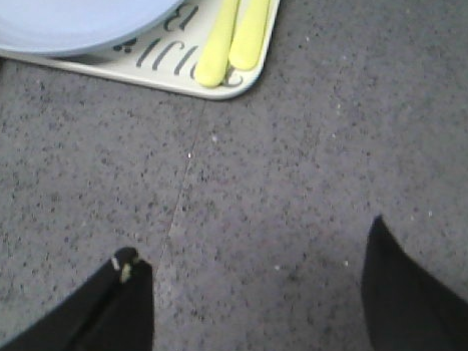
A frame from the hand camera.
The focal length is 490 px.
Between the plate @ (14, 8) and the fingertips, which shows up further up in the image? the plate @ (14, 8)
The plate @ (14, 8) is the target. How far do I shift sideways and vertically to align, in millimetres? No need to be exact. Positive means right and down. [-185, -34]
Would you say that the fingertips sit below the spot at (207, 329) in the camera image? no
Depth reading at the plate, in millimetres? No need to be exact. 389
